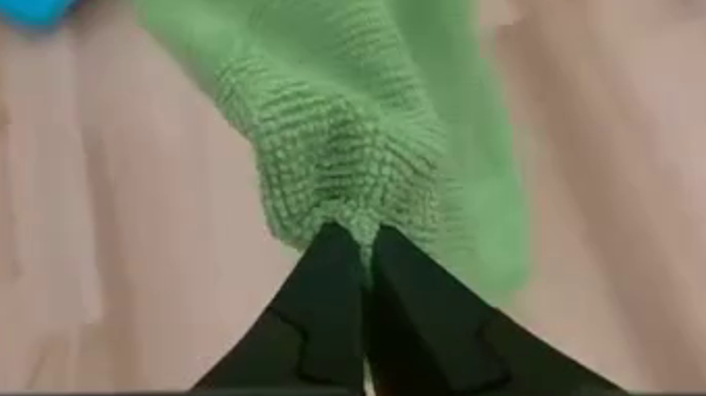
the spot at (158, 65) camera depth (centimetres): 40.8
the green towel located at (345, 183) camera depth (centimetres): 12.7
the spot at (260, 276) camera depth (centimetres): 36.0
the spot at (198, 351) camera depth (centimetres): 34.7
